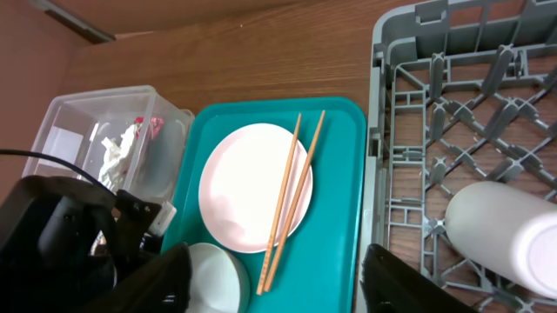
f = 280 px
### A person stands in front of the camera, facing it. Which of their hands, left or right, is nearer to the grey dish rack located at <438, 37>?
left

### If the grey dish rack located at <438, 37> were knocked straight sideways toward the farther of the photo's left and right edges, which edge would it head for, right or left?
left

